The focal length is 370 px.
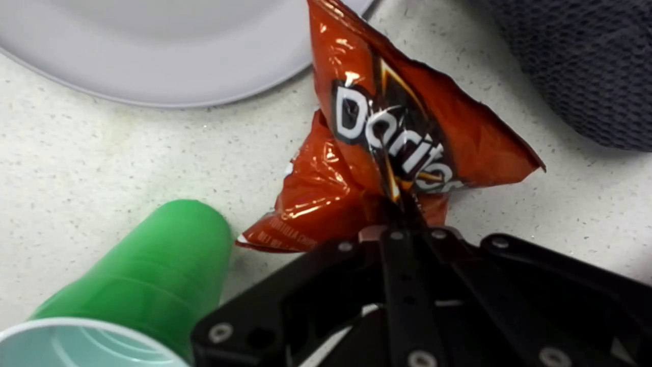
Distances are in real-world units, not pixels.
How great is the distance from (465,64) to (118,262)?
0.692ft

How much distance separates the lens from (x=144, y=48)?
0.202m

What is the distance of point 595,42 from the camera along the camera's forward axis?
160 millimetres

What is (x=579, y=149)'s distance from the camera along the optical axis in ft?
0.769

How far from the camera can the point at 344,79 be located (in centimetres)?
14.1

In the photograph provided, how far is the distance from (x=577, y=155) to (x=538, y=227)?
5.6cm

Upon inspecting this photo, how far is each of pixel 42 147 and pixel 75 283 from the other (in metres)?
0.114

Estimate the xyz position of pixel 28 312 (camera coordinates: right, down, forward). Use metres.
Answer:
(-0.239, 0.106, 0.295)

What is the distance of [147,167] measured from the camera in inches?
9.42

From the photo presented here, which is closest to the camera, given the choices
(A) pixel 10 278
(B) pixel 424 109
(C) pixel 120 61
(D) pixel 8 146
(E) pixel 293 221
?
(B) pixel 424 109

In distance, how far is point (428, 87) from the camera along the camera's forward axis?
14.5 centimetres

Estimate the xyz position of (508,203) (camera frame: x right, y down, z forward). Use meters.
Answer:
(0.121, 0.016, 0.252)

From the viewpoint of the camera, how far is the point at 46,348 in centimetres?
17.3

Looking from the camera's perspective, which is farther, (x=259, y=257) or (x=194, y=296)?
(x=259, y=257)

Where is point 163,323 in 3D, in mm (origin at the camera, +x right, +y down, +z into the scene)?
(-68, 59, 153)

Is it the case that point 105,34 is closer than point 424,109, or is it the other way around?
point 424,109

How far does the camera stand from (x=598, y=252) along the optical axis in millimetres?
270

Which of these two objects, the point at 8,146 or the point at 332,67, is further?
the point at 8,146

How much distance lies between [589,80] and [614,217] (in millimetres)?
128

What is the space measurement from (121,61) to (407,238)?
18.2cm

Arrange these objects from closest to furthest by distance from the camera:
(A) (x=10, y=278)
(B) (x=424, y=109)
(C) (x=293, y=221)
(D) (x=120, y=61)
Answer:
(B) (x=424, y=109), (C) (x=293, y=221), (D) (x=120, y=61), (A) (x=10, y=278)

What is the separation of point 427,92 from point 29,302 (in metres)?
0.335

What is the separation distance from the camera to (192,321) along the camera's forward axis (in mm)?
169
